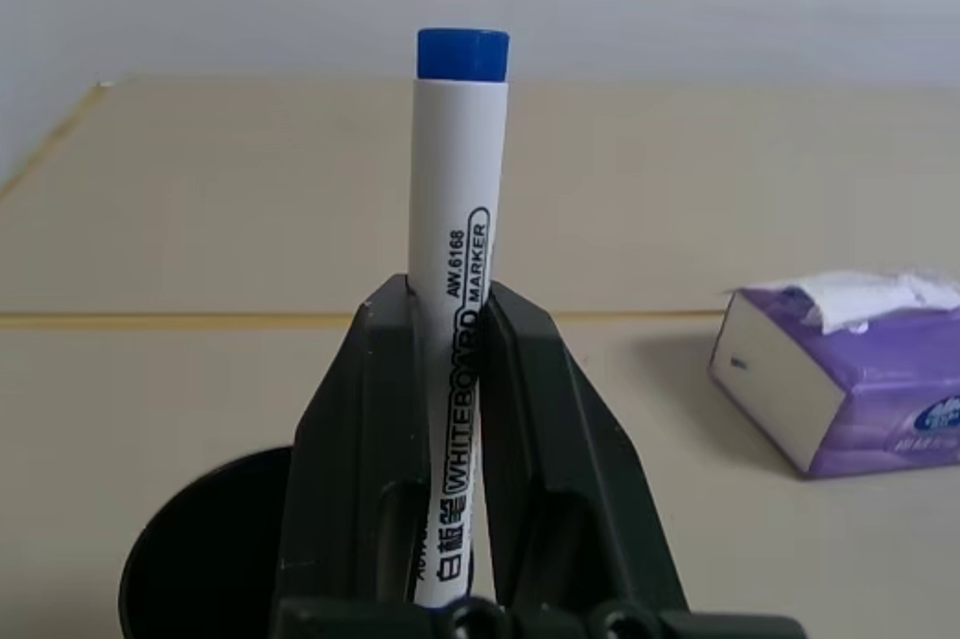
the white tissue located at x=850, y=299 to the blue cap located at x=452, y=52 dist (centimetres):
35
